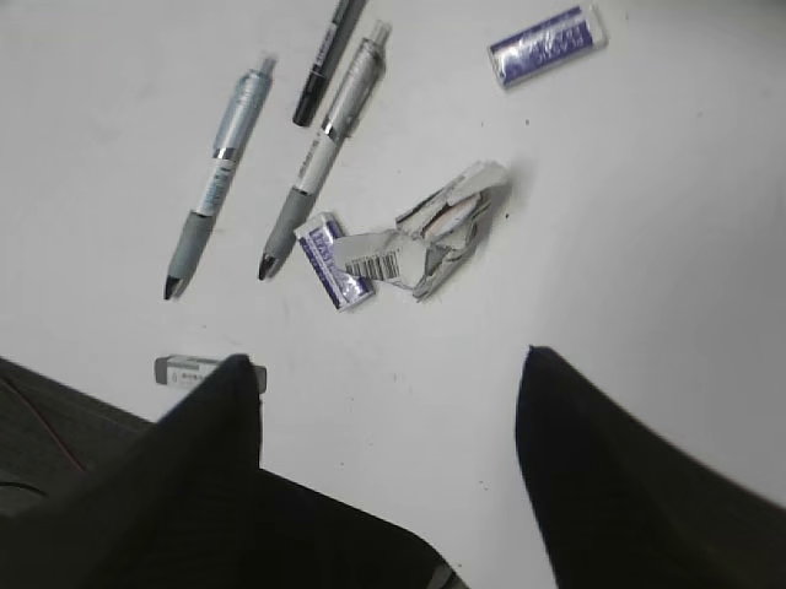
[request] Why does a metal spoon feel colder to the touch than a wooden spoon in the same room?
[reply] Metal conducts heat away from the hand more quickly than wood does.
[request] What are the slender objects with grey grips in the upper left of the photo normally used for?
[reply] Writing
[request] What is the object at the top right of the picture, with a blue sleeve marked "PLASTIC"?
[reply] An eraser
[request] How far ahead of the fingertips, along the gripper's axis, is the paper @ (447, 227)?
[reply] 163 millimeters
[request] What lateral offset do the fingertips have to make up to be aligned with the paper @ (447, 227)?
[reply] right 30 millimeters
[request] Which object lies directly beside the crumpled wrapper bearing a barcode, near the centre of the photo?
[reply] An eraser in a blue and white sleeve lies next to the crumpled wrapper.
